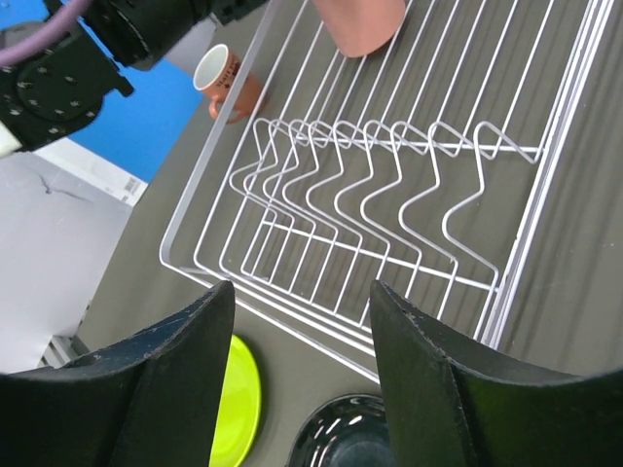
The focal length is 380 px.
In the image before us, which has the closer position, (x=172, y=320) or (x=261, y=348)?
(x=172, y=320)

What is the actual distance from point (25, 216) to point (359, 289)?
626 mm

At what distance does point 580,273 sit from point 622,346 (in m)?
0.05

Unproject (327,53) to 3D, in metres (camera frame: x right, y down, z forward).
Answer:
(0.021, -0.241, 0.499)

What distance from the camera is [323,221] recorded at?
39.8 cm

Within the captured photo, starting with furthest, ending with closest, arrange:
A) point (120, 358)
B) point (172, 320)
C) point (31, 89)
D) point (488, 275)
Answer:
point (488, 275) > point (31, 89) > point (172, 320) > point (120, 358)

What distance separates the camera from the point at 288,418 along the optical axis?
1.174 ft

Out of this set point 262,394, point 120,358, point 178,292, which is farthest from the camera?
point 178,292

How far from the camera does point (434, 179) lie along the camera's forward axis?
1.133ft

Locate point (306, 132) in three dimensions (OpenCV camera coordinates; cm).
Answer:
(-0.7, -12.7, 46.8)

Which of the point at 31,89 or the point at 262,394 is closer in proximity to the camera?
the point at 31,89

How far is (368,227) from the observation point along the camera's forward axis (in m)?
0.37

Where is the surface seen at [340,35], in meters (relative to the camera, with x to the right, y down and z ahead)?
(0.032, -0.225, 0.423)

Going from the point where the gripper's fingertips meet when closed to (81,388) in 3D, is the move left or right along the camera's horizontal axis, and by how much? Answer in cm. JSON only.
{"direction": "left", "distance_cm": 2.6}

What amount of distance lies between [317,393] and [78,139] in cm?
57.0

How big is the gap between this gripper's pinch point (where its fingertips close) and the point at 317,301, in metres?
0.23

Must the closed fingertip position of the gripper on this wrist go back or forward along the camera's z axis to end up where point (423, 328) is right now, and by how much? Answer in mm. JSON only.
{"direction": "back", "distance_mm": 53}

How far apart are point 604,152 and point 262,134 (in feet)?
1.27

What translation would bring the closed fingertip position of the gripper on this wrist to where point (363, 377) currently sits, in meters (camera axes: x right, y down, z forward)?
(0.048, 0.101, 0.178)

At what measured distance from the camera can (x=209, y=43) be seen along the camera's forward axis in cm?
79.6

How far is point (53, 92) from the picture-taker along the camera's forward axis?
9.13 inches

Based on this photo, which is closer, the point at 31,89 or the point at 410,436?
the point at 410,436

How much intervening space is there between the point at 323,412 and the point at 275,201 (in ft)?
0.78

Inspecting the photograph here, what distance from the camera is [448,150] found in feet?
1.13

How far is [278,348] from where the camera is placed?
392 mm

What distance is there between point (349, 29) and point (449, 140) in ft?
0.57

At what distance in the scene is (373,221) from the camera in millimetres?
370
